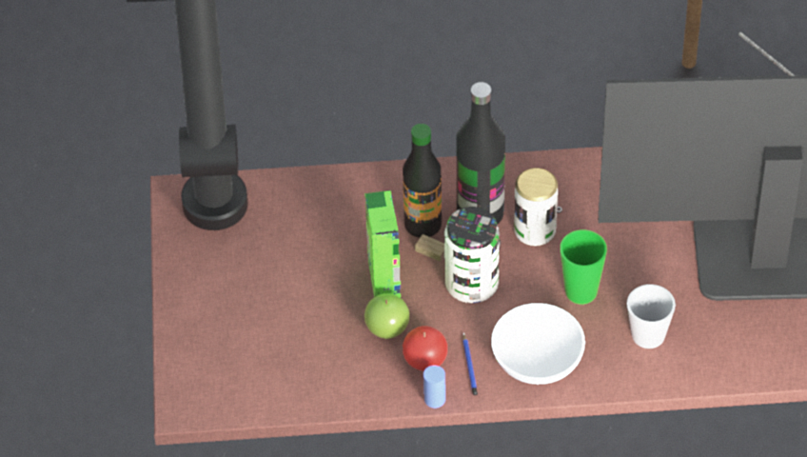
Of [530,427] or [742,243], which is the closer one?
[742,243]

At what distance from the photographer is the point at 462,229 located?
414.7cm

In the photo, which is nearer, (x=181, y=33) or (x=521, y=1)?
(x=181, y=33)

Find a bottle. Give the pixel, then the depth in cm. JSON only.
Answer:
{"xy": [481, 157], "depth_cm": 418.6}

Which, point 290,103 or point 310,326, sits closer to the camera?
point 310,326

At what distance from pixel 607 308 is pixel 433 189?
0.327m

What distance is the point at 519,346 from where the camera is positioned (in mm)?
4191

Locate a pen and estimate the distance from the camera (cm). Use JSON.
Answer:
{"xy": [469, 366], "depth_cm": 416.7}

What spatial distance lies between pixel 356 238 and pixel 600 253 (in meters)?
0.401

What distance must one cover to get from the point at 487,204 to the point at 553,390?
0.329m

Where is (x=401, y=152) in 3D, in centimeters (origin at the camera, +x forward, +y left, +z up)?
(527.1, 0.5, 14.6)

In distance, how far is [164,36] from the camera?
546.3 centimetres

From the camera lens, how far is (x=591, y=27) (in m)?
5.457

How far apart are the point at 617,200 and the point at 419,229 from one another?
13.29 inches

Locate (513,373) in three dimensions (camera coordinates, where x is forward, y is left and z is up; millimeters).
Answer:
(4109, -166, -219)

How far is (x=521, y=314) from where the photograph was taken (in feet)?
13.747

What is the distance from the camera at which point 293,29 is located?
17.937 ft

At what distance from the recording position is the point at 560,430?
4.878m

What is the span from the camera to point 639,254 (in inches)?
169.22
